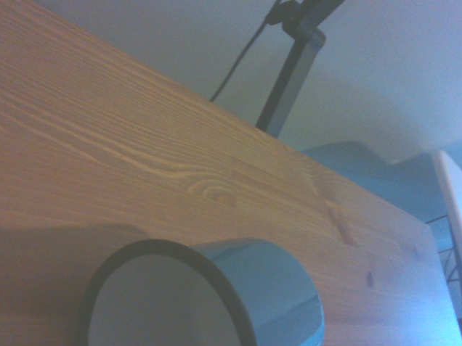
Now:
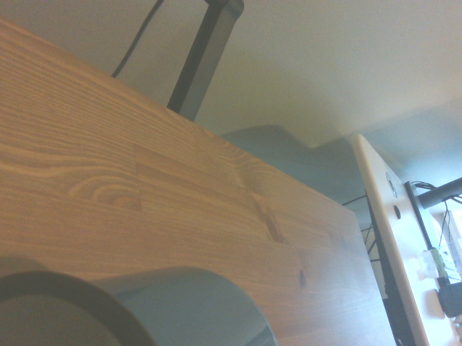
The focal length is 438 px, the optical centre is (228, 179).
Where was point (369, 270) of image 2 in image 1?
[442, 282]
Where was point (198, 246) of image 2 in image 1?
[278, 238]
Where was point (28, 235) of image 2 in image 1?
[164, 216]
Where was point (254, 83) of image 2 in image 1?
[334, 101]
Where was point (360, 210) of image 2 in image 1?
[445, 229]
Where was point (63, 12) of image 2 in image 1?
[172, 45]
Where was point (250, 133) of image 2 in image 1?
[329, 147]
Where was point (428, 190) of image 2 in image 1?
out of view
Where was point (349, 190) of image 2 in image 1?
[433, 207]
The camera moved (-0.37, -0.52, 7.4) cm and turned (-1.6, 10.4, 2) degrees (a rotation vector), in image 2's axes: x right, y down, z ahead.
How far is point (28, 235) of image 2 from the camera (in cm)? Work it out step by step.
Match in image 1: (164, 216)
Lens distortion: small
Corrected for the turn = (164, 216) rotated by (1.6, -10.4, -2) degrees = (81, 209)
Parallax in x = 81 - 28 = 53 px
Pixels from centre = 81 - 228 = -147 px
Depth = (focal length * move right - pixels from centre * move ahead) / parallax = (438 * (-0.37) - (-147) * 7.4) / 53 = (-162.06 - (-1087.8)) / 53 = 925.74 / 53 = 17.5 cm
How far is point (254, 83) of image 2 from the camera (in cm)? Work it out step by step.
Match in image 1: (334, 101)
Lens distortion: small
Corrected for the turn = (334, 101) rotated by (1.6, -10.4, -2) degrees = (250, 88)
Parallax in y = 88 - 83 = 5 px, too small to triangulate
Depth ≈ 79.2 cm
